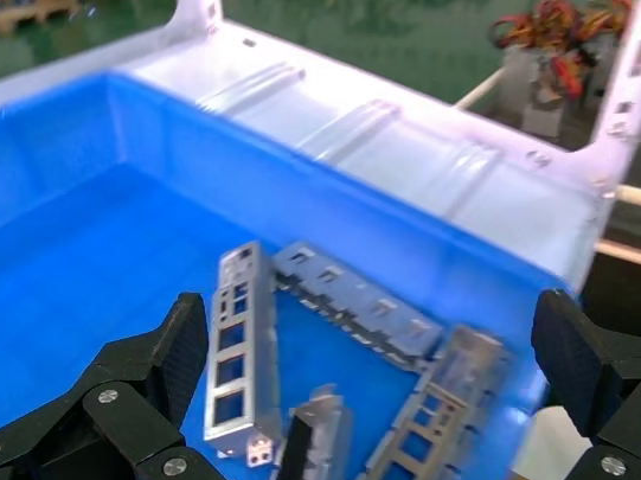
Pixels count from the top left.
To grasp the plate, what opening width is needed? [cm]
3.5 centimetres

I'd like the distance from the camera to the plate. [cm]
31.0 centimetres

Determine the distance from the plate at [358, 304] to the strip at [307, 466]. [cm]
10.9 centimetres

how long is the thing, the plate
[cm]
11.6 centimetres

